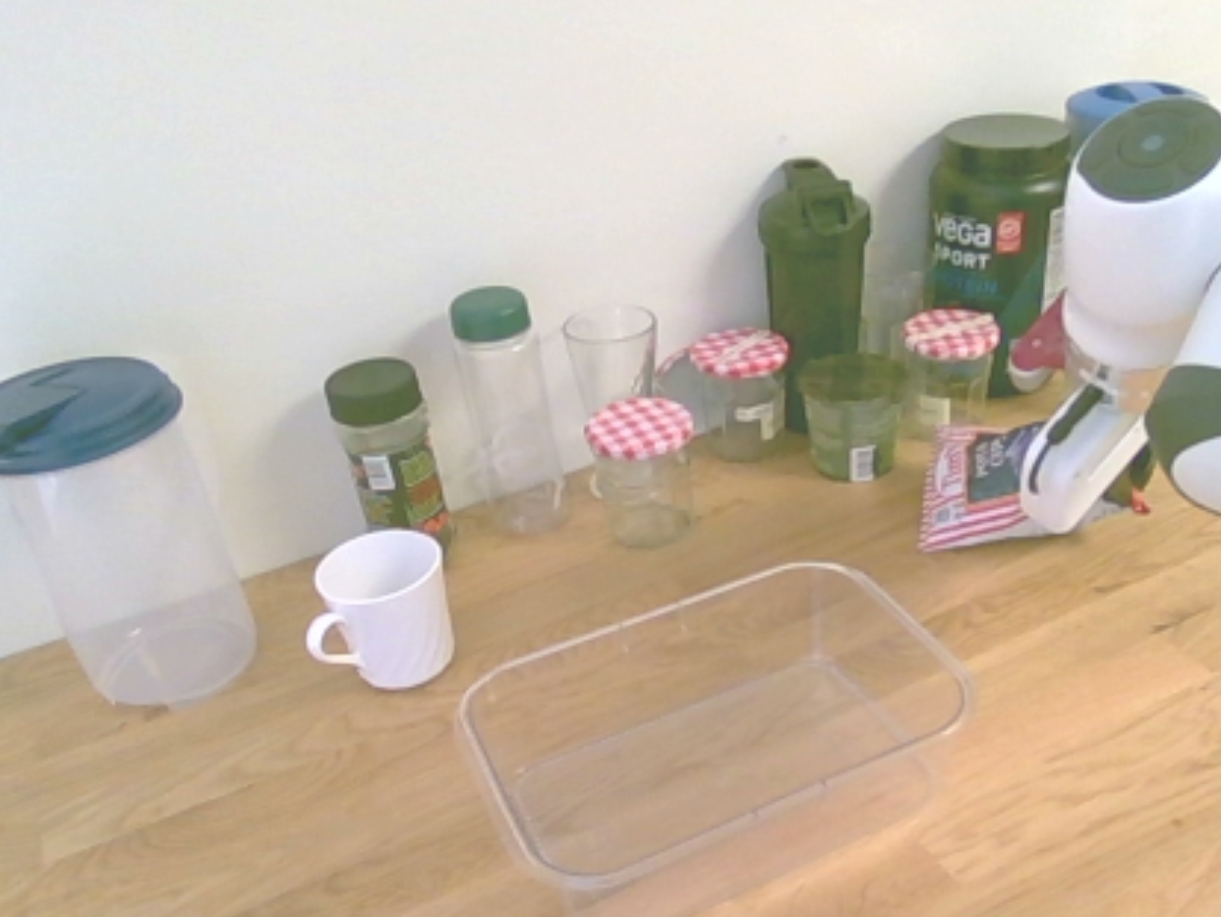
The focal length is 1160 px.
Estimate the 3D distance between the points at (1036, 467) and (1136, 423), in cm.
9.0
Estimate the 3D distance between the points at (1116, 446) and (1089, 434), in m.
0.043
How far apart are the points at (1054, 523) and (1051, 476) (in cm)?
4.4
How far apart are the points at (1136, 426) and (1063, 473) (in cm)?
7.8
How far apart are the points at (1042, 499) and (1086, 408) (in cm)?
6.3
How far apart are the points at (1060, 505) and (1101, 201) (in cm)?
20.9
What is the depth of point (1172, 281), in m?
0.582
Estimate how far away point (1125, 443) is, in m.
0.737
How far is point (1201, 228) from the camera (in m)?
0.555
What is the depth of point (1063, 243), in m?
0.607
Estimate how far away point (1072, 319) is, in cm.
65.6
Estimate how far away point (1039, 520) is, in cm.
74.1
